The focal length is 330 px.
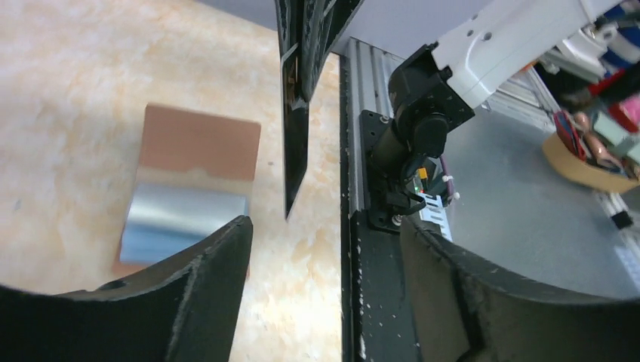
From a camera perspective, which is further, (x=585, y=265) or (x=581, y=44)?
(x=581, y=44)

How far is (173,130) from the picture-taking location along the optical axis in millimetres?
294

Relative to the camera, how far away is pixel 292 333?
0.886ft

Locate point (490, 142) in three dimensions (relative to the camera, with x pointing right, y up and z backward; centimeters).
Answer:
(29.6, 7.0, -58.4)

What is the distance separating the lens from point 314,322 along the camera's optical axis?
0.283 meters

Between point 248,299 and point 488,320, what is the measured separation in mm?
234

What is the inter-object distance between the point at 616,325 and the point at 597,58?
1421 millimetres

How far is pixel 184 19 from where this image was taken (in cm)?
46.0

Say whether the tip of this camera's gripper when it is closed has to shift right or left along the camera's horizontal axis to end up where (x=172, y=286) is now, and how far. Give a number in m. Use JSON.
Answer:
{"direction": "left", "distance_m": 0.036}

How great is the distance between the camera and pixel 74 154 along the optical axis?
11.31 inches

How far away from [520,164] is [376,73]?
30.4cm

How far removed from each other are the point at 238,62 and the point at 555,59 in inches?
42.93

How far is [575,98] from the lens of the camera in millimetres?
1380

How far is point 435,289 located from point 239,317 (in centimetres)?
20.1

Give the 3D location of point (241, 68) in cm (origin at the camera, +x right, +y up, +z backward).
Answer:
(-11.6, 15.5, -44.6)

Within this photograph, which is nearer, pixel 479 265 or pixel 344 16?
pixel 479 265

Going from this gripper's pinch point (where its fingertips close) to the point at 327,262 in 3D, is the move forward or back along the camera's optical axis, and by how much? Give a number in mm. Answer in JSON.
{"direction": "forward", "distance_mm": 173}

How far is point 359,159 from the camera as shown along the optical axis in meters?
0.425

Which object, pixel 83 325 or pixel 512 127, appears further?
pixel 512 127

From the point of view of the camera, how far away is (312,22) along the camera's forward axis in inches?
5.46

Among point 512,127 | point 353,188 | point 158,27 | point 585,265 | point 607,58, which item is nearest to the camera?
point 353,188

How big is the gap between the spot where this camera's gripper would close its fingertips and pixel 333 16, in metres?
0.106

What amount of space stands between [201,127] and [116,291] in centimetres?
25.8

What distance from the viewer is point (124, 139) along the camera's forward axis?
315mm

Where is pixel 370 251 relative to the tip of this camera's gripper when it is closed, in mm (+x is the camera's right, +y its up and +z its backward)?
(48, -56, -198)

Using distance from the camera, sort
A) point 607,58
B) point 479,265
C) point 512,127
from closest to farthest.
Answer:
point 479,265
point 512,127
point 607,58

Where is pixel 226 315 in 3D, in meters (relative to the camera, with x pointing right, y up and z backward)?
(-0.035, -0.048, -0.115)
